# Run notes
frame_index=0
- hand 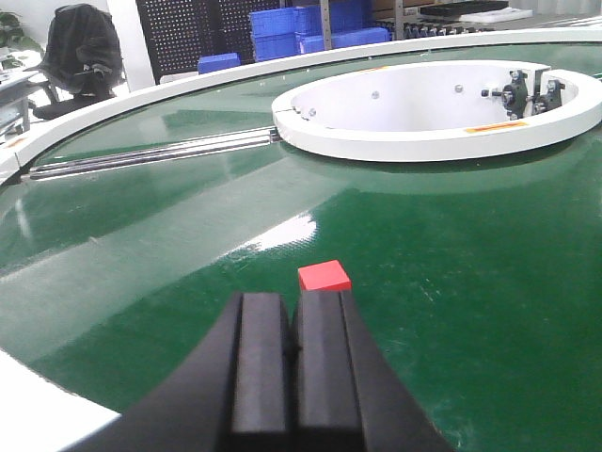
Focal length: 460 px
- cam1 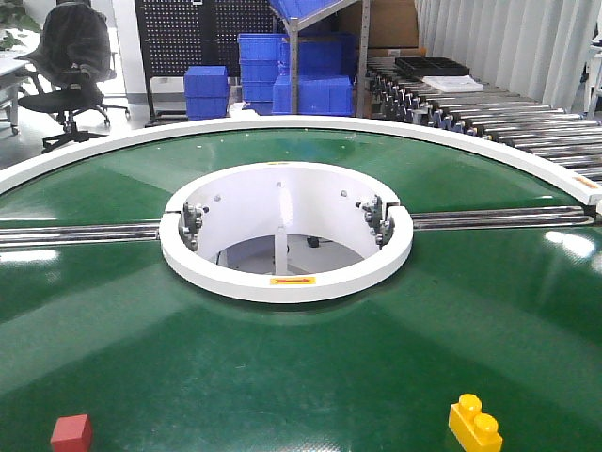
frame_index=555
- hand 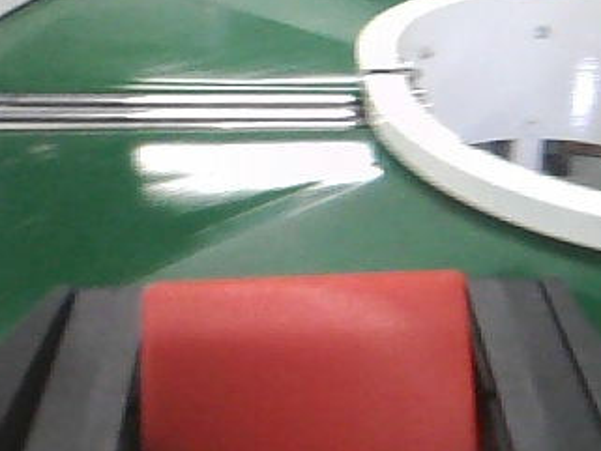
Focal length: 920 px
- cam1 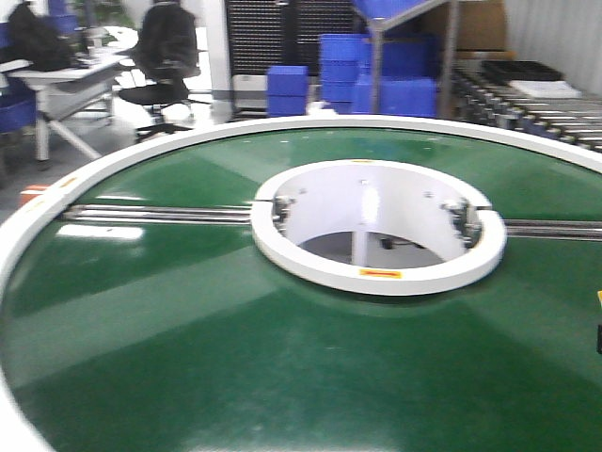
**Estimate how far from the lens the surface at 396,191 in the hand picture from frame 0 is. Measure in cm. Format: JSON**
{"estimate_cm": 58.8}

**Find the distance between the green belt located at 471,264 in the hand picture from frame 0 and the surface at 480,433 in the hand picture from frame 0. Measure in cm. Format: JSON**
{"estimate_cm": 17.9}

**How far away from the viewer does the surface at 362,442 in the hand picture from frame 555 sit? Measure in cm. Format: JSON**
{"estimate_cm": 10.2}

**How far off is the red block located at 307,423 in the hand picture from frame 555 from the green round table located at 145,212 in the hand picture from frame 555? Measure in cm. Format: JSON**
{"estimate_cm": 73.3}

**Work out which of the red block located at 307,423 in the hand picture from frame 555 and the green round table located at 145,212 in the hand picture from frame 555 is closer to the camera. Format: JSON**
{"estimate": "red block"}

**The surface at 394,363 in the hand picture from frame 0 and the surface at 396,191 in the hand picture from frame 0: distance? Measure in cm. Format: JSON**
{"estimate_cm": 29.5}

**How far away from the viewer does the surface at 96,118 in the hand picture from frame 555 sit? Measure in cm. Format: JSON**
{"estimate_cm": 97.9}

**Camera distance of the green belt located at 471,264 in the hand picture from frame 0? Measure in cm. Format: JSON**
{"estimate_cm": 42.2}

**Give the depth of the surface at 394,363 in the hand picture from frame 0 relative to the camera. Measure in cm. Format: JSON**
{"estimate_cm": 32.9}

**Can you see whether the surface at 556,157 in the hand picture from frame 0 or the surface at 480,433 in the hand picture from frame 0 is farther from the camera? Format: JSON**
{"estimate": "surface at 556,157 in the hand picture from frame 0"}

